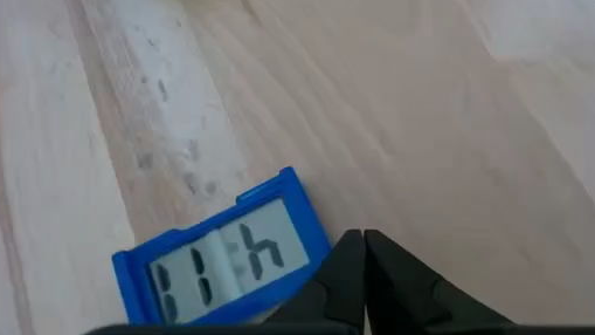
1. The point at column 192, row 101 nearer to the lens than the flat blue clock seen at column 226, row 259?
Nope.
2. Let me know whether the point at column 486, row 216 is farther from the camera than 7 centimetres.
Yep.
3. Tell me if the point at column 117, row 106 is beyond 6.1 centimetres from the camera.
Yep.
4. The point at column 502, row 72 or the point at column 56, row 182, farther from camera?
point at column 56, row 182
5. Estimate the camera's range to the point at column 262, row 169. In cm, please.
13.2
6. Quick one: depth of the point at column 39, row 268, in cm?
13.8
7. Estimate, in the real 3D scene, the distance from the flat blue clock seen at column 226, row 259 to the point at column 262, row 169. In cm, please.
3.3
